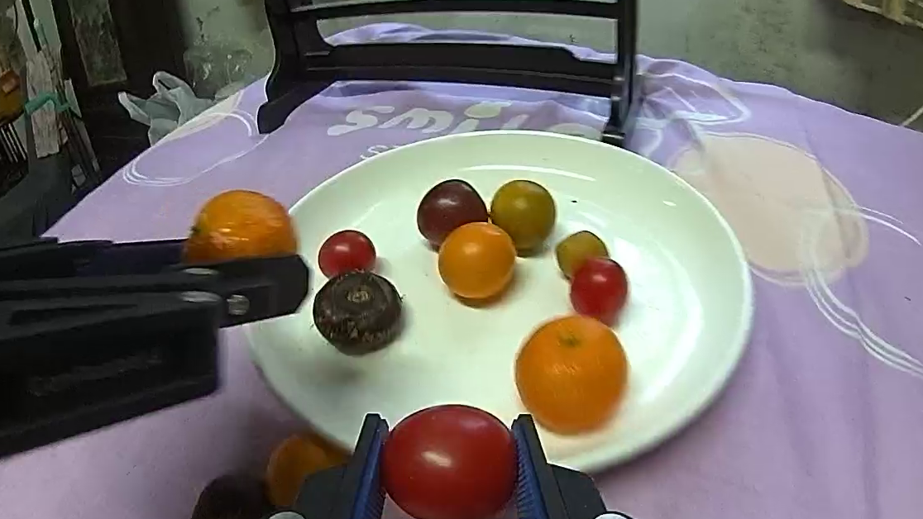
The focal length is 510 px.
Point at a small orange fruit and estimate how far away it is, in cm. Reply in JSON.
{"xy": [573, 359], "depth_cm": 18.3}
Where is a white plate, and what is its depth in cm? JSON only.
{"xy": [684, 325], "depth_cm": 23.0}
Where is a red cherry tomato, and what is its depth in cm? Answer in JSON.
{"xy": [449, 459], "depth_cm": 10.1}
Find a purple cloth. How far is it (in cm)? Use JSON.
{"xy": [882, 415], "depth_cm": 17.7}
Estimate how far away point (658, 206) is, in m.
0.283
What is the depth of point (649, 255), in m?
0.271
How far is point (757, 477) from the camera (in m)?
0.178
